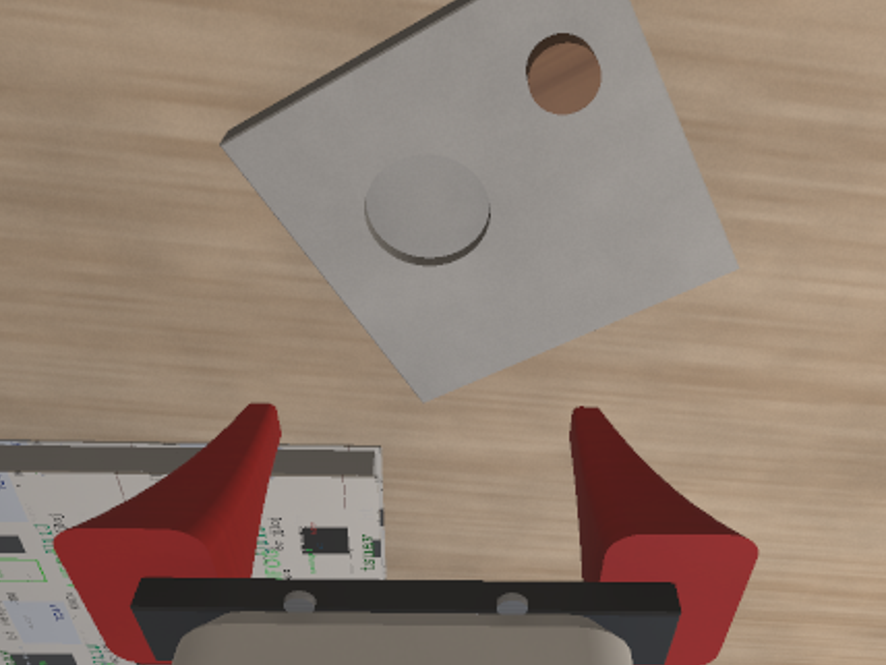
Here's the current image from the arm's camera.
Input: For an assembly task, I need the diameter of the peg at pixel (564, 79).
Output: approximately 0.6 inches
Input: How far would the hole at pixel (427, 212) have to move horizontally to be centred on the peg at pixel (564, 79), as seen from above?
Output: approximately 1.9 inches
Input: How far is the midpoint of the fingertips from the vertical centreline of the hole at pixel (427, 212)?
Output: approximately 1.0 inches
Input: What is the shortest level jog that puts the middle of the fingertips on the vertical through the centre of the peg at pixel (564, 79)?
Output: approximately 2.7 inches
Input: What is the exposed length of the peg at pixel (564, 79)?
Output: approximately 0.3 inches
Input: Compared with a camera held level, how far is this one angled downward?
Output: approximately 53 deg
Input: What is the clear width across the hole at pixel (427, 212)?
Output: approximately 1.3 inches
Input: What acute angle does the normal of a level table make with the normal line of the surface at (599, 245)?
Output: approximately 0 deg
